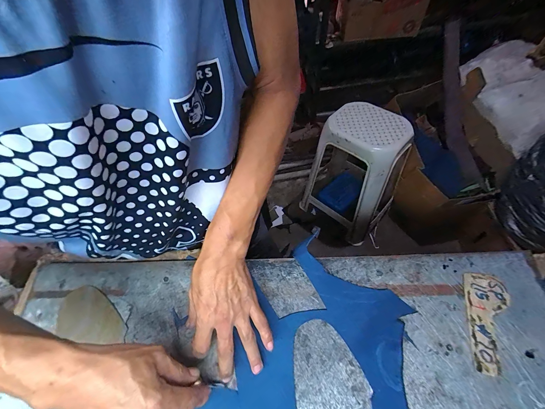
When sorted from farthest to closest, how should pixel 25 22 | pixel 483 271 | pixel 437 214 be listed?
pixel 437 214 > pixel 483 271 > pixel 25 22

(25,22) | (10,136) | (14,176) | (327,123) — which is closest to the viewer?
(25,22)

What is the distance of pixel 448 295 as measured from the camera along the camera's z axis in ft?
1.15

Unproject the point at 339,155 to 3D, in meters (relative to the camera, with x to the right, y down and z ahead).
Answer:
(0.429, -0.314, 1.531)

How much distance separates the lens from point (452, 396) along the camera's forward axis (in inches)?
11.65

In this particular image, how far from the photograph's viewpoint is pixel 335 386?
308 mm

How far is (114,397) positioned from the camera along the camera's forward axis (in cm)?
21.8

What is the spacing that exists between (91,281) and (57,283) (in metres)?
0.05

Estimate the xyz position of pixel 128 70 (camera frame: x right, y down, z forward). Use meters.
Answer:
(-0.098, -0.091, 0.164)

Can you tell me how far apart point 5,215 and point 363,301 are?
0.40 meters

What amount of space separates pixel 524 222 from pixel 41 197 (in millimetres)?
1453

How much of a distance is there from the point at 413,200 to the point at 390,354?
4.175 ft

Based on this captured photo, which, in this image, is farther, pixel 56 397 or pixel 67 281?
pixel 67 281

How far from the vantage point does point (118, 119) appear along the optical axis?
0.615 ft

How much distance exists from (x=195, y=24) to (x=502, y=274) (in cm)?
49.4

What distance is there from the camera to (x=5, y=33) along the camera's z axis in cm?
11.3

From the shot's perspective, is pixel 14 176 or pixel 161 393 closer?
pixel 14 176

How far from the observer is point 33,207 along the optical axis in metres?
0.19

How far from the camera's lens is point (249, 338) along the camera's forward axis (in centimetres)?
30.2

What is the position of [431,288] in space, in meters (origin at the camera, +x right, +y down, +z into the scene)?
(0.235, 0.124, 0.356)

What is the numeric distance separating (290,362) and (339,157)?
1.38m

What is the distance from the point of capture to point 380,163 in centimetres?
98.3
